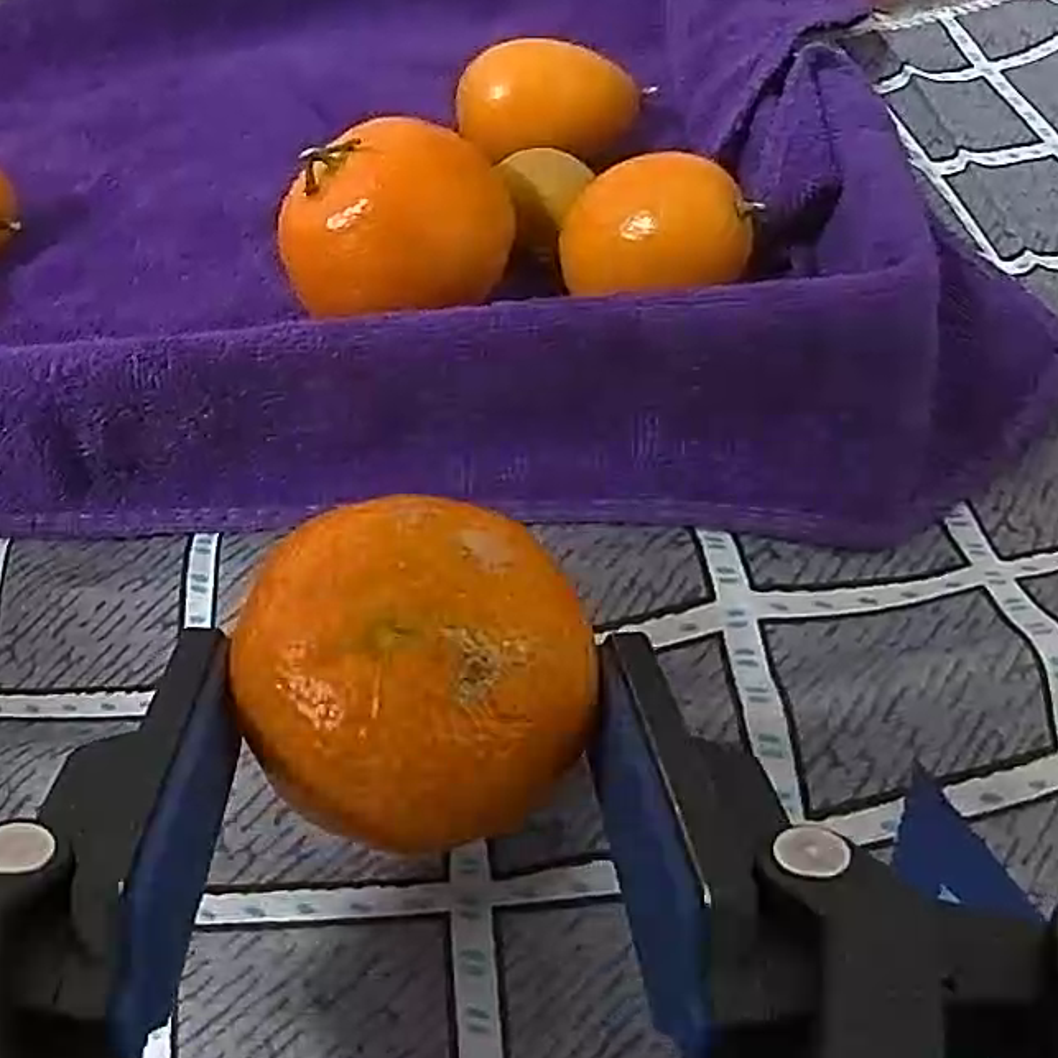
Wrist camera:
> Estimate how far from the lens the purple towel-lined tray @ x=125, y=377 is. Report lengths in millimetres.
156 millimetres
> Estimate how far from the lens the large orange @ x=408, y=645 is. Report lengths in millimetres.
102 millimetres
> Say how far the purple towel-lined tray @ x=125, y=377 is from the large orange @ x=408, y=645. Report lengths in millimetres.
77 millimetres
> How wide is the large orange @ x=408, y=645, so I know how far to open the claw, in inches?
1.6 inches
